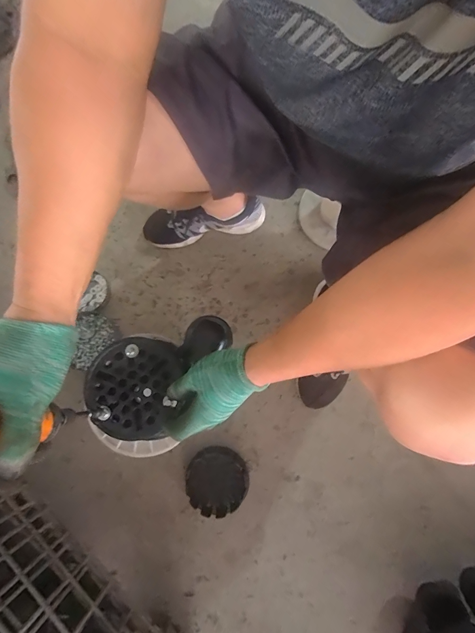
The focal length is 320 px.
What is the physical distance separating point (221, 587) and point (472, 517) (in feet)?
1.737

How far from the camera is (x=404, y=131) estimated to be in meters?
0.254

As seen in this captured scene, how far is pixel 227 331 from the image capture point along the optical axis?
0.501m

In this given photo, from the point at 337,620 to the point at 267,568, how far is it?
0.166 m

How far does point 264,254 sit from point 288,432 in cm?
41.8

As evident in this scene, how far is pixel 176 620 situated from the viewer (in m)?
0.648

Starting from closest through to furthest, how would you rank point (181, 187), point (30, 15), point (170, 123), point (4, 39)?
point (30, 15), point (170, 123), point (181, 187), point (4, 39)

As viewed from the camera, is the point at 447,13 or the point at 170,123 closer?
the point at 447,13

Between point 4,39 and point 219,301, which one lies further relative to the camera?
point 4,39

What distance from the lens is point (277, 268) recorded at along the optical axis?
76.6 centimetres

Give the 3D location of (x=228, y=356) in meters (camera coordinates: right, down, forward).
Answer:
(-0.010, 0.047, 0.370)

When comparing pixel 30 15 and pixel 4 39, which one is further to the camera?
pixel 4 39

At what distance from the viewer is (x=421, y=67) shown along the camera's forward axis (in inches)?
7.43

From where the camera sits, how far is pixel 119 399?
42.9 centimetres

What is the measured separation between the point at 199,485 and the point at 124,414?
12.73 inches

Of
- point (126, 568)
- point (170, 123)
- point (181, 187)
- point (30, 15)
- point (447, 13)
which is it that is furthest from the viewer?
point (126, 568)

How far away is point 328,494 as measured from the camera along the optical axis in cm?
68.3

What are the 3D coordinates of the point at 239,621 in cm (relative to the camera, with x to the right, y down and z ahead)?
(0.4, 61.4, 64.2)

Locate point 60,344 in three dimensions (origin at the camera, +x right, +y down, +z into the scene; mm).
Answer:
(-147, 24, 265)

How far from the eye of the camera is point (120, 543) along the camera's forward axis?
2.216ft

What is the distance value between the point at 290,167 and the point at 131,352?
0.341 meters

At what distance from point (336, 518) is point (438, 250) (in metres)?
0.665

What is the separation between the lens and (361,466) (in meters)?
0.691
